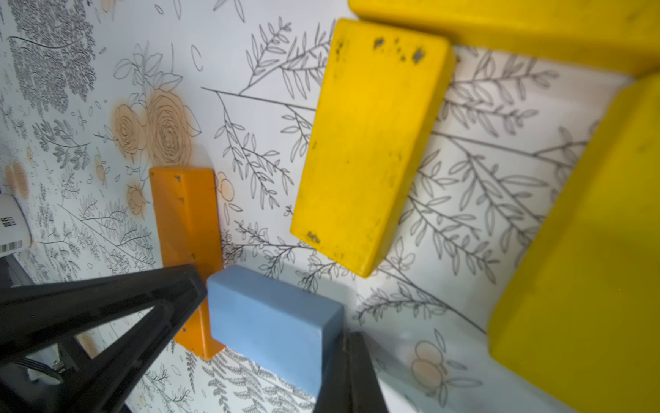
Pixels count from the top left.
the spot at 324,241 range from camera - 8 cm
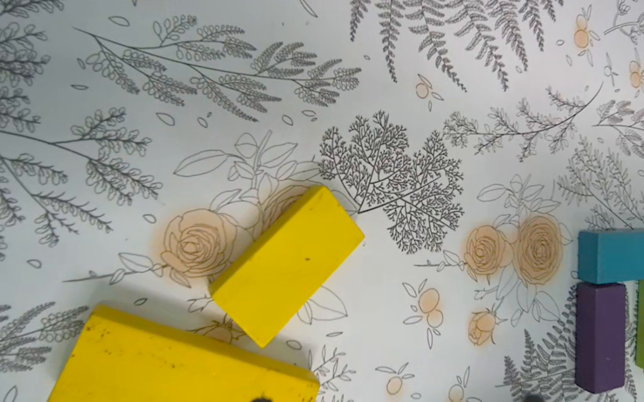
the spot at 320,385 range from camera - 20 cm
